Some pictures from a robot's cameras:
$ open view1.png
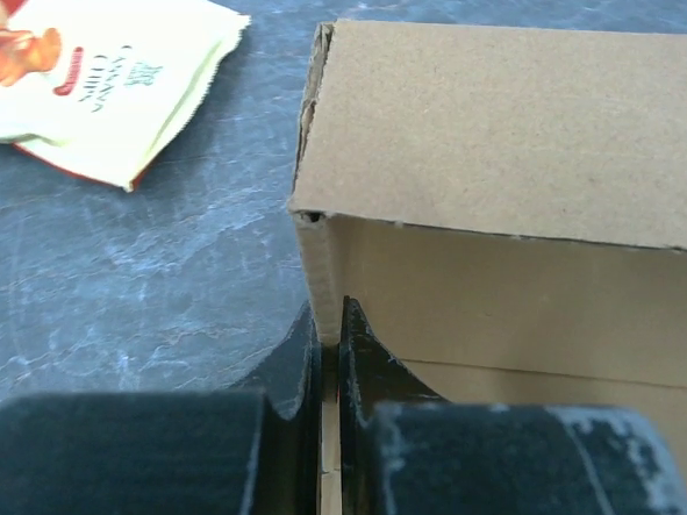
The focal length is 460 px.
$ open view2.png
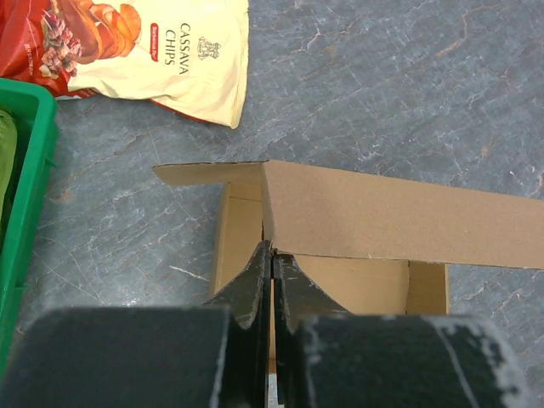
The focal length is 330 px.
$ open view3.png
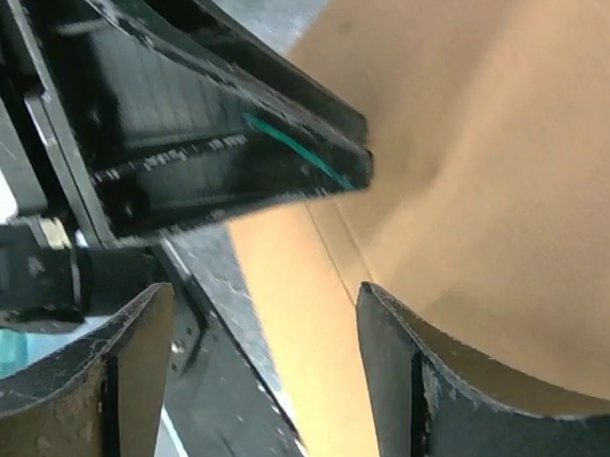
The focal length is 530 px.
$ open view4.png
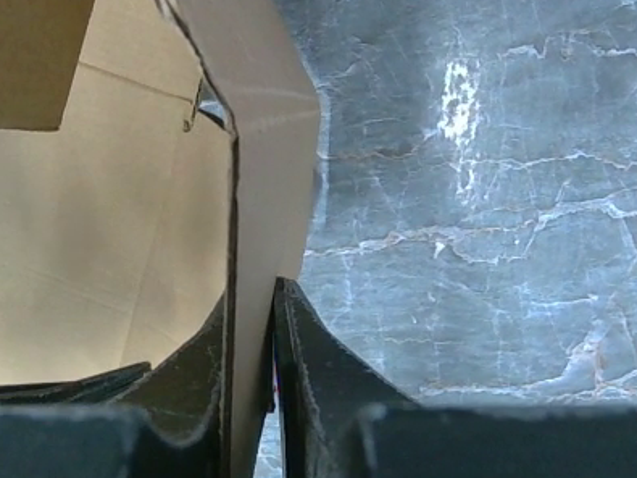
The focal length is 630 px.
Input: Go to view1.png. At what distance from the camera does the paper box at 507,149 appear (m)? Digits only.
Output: 0.087
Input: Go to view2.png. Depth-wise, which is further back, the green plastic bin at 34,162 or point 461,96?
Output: point 461,96
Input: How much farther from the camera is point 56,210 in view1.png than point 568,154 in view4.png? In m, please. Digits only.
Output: 0.065
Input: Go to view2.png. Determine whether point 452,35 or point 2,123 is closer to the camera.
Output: point 2,123
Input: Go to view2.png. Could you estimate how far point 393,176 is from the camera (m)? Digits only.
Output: 0.461
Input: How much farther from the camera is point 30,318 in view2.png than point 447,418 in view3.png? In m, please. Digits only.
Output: 0.247
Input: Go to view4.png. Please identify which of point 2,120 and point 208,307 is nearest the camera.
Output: point 2,120
